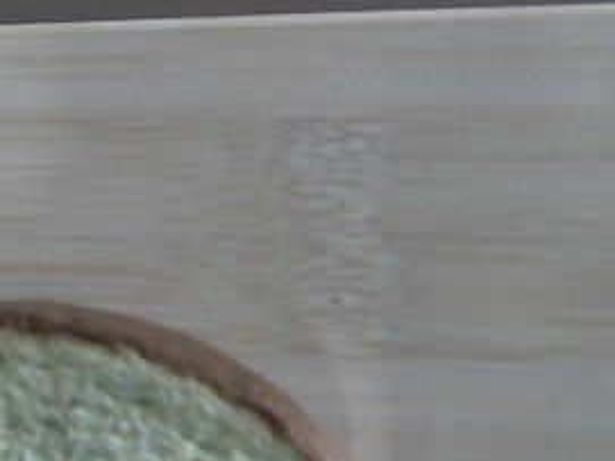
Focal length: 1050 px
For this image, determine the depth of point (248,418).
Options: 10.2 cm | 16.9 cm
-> 16.9 cm
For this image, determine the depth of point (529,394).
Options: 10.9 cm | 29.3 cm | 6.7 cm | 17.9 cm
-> 17.9 cm
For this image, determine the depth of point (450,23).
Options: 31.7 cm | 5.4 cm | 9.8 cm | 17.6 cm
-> 17.6 cm
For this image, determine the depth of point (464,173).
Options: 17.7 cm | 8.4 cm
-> 17.7 cm
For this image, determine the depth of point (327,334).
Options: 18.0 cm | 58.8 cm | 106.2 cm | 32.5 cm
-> 18.0 cm
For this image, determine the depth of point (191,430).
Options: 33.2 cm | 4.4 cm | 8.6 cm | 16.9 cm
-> 16.9 cm
